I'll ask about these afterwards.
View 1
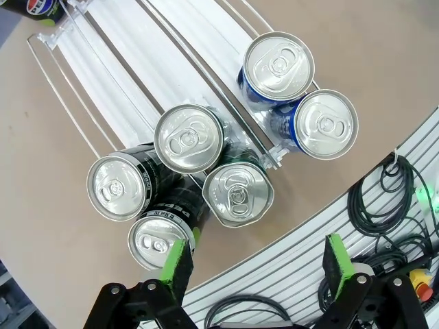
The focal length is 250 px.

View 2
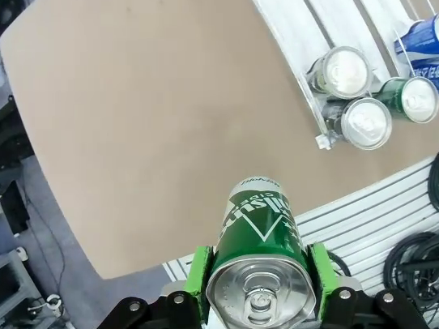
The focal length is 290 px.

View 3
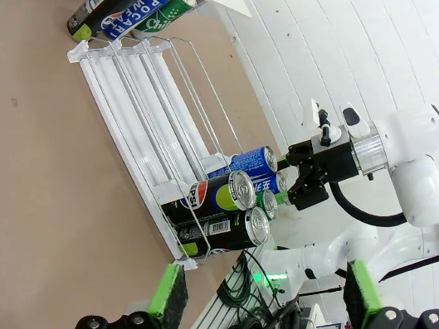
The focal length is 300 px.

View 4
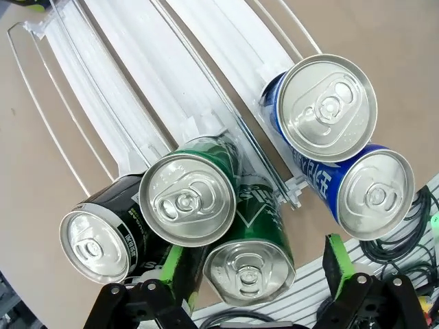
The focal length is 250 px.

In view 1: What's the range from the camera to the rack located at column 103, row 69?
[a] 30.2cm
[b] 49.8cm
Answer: a
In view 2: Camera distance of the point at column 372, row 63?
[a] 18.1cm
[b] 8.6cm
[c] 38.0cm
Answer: c
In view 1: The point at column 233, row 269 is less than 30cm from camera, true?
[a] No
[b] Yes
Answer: a
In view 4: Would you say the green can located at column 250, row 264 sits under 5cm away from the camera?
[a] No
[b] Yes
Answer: a
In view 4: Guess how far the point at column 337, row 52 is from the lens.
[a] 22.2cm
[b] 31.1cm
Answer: a
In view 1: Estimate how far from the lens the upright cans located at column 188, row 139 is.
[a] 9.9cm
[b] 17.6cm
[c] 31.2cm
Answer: b
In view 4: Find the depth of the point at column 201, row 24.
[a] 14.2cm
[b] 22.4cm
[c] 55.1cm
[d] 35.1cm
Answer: b
